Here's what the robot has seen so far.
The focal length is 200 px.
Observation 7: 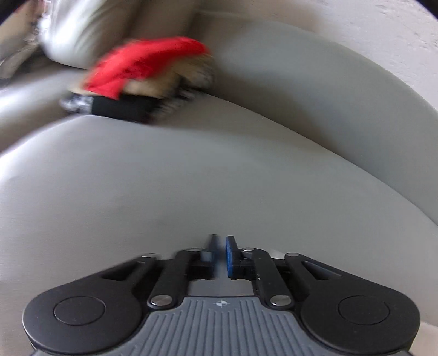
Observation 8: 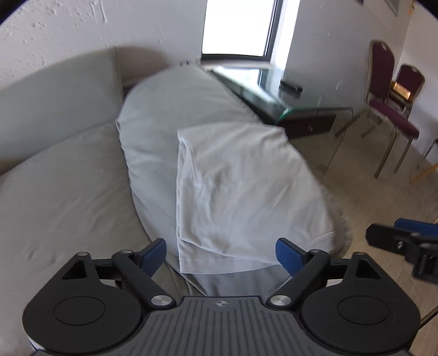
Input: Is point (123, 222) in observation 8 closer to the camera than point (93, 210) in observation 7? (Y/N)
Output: N
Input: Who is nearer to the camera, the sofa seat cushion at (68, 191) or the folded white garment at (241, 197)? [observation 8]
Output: folded white garment
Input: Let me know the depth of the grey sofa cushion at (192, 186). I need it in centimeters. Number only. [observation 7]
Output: 23
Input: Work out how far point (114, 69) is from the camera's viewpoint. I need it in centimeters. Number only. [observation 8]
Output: 53
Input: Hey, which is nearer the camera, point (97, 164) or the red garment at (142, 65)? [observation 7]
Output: point (97, 164)
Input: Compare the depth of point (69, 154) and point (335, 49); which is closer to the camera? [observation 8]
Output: point (69, 154)
